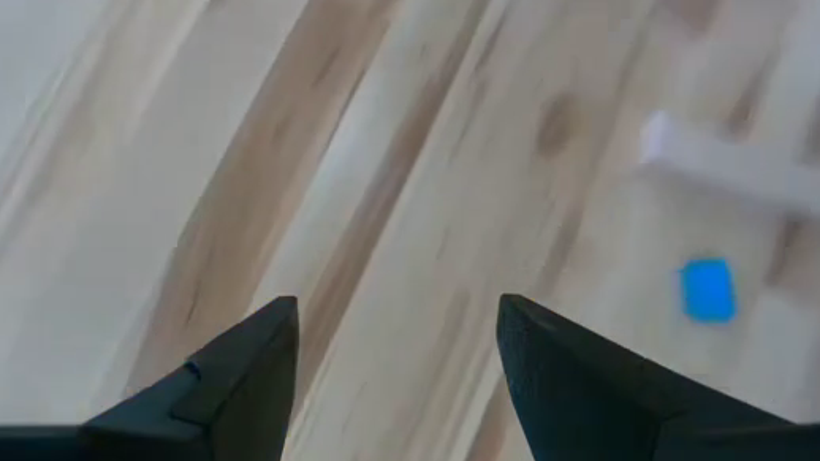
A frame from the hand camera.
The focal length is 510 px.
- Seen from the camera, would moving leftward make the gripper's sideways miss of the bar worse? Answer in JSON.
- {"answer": "yes"}
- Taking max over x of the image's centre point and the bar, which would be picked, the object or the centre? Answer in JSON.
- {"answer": "the object"}
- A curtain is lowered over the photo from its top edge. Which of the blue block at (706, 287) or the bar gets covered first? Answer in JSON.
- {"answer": "the bar"}
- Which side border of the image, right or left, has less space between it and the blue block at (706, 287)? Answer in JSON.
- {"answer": "right"}
